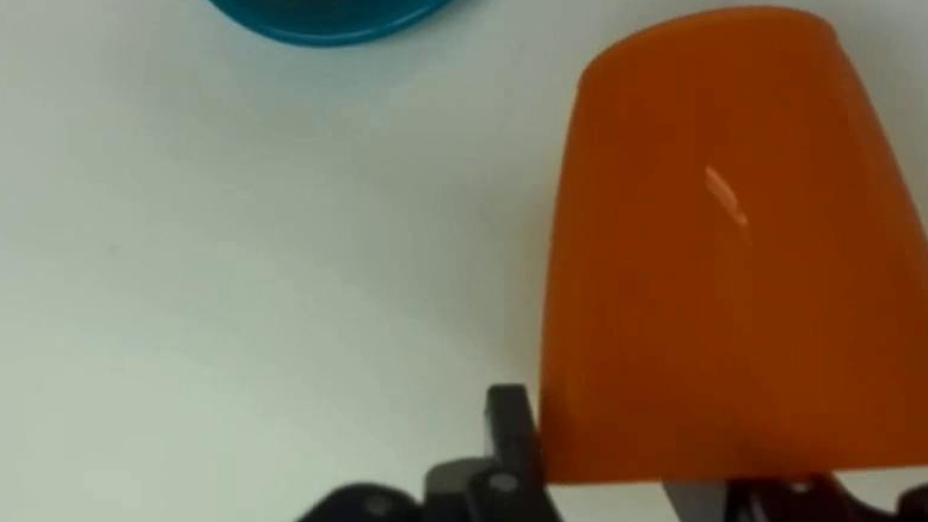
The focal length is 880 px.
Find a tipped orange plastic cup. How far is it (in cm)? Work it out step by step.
Location: (750, 256)
Edges: (550, 256), (923, 230)
Size in the image = √((923 - 550)² + (256 - 230)²) = 374 px
True size ≈ 6.2 cm
Distance from the camera = focal length · true size / size in the image = 880 · 6.2 / 374 = 14.6 cm
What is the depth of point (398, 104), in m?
0.217
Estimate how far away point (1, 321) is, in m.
0.248
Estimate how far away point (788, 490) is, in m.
0.125
